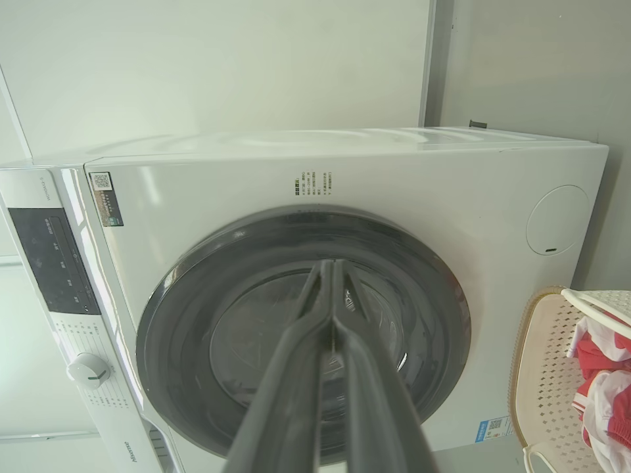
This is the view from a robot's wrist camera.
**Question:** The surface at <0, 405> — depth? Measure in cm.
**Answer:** 167.1 centimetres

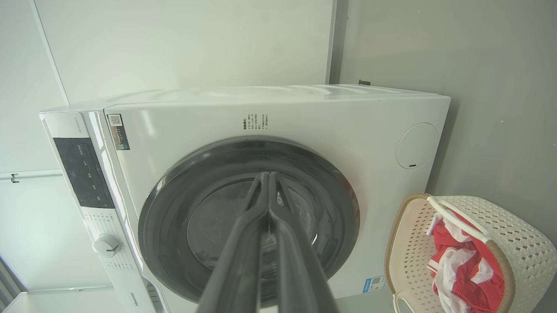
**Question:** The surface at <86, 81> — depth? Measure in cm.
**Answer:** 105.1 centimetres

